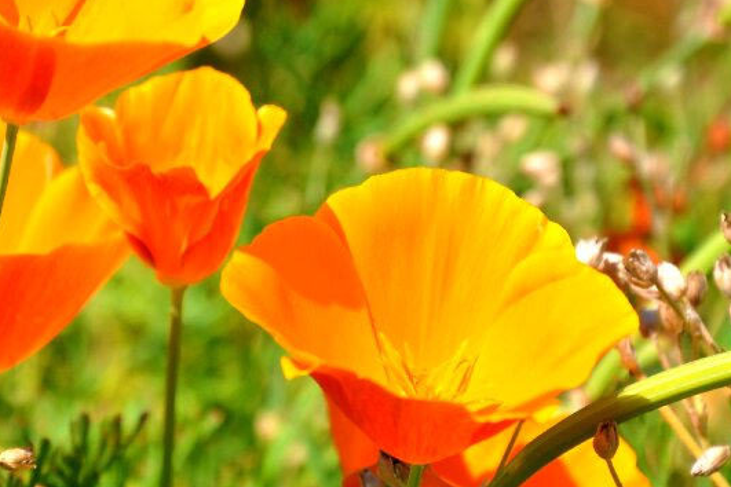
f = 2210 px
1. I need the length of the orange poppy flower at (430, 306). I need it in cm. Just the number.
5.2
